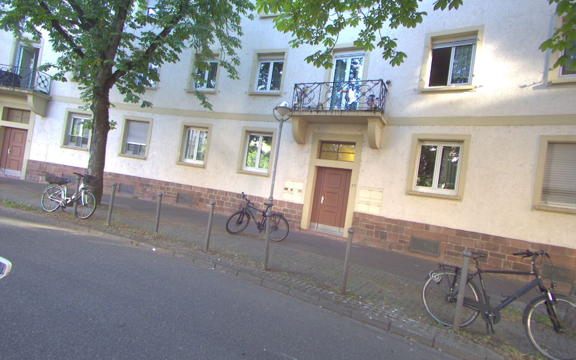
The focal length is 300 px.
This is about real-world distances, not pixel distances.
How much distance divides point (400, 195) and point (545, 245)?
3.53m

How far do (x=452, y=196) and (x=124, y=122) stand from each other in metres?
13.4

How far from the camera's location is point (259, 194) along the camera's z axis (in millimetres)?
11324

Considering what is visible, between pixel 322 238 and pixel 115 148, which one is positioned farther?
pixel 115 148

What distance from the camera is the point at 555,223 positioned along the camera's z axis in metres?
7.05

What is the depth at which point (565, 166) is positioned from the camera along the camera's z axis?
7131 millimetres

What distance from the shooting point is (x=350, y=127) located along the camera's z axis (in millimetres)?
10022

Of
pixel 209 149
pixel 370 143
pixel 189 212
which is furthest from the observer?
pixel 209 149

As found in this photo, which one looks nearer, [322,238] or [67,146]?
[322,238]

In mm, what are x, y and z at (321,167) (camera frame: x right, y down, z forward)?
(1150, -709, 10657)

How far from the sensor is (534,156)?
741cm

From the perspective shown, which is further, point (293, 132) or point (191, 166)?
point (191, 166)

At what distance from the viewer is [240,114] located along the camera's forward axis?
11.9 m

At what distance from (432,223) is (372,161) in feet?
8.35

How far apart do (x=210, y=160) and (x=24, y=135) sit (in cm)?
975

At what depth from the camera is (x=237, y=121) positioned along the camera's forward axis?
11.9 meters

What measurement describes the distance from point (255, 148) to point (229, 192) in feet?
6.84

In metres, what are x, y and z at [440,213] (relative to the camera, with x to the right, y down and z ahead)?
(4.33, 0.69, 8.45)

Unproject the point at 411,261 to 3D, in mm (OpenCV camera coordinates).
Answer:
(3286, 1909, 7986)

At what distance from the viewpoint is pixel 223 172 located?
39.2 feet

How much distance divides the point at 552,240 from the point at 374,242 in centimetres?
425

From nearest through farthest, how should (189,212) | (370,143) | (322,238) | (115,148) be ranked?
(370,143)
(322,238)
(189,212)
(115,148)

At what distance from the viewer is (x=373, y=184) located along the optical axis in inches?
375
